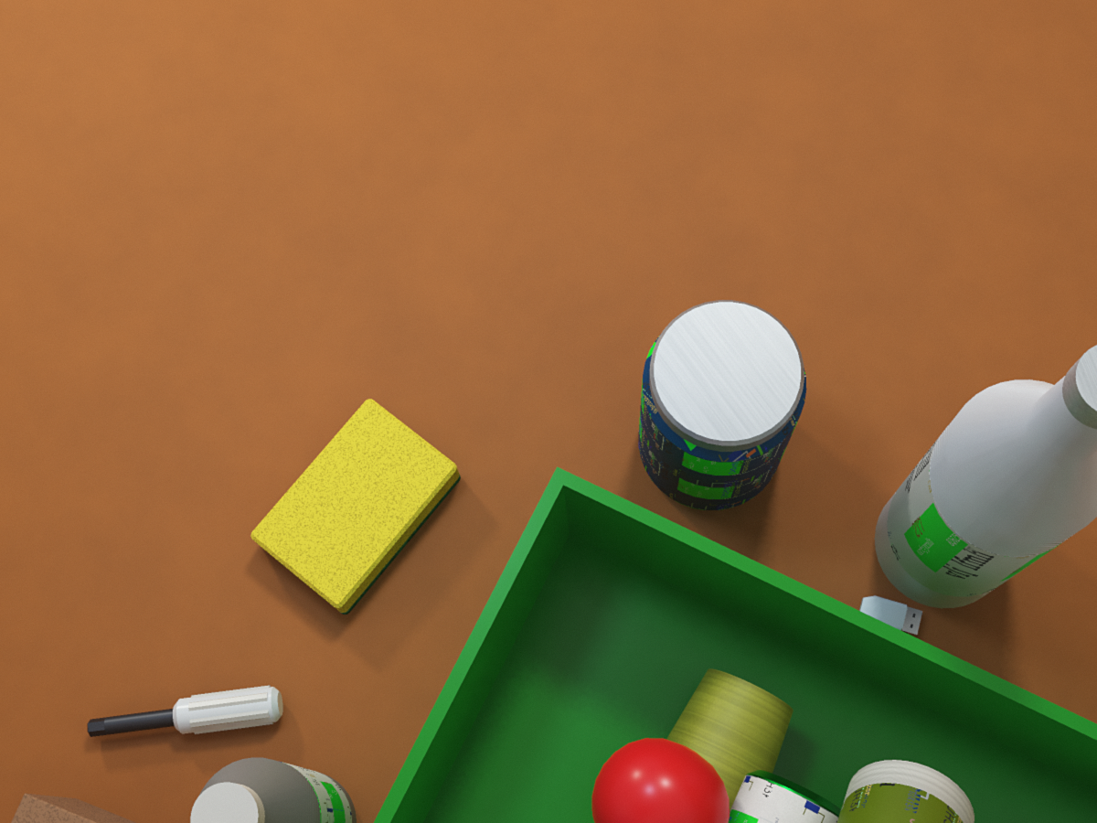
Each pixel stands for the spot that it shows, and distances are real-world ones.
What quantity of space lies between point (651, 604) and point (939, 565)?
16.9 centimetres

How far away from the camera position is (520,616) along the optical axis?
79.8 centimetres

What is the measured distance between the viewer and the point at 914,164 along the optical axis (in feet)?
2.96

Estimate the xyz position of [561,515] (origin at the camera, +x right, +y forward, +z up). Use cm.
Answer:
(0.7, 77.3, -5.6)

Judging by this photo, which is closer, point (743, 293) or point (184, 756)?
point (184, 756)

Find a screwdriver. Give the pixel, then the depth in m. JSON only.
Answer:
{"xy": [201, 713], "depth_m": 0.801}

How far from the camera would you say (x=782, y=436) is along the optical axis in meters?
0.73

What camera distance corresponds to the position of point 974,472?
2.095ft

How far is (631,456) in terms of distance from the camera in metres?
0.85

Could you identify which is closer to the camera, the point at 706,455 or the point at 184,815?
the point at 706,455

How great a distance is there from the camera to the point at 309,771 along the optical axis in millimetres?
748

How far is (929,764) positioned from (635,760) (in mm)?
204

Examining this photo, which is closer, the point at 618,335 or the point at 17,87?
the point at 618,335

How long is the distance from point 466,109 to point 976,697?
1.566 ft

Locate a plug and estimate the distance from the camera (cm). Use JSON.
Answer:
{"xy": [892, 614], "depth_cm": 81.3}

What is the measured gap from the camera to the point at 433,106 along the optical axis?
0.93m

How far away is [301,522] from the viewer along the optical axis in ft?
2.70

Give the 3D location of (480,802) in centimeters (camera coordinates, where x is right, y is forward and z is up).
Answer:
(-3.8, 79.7, -21.6)

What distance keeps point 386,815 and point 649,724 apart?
182 mm
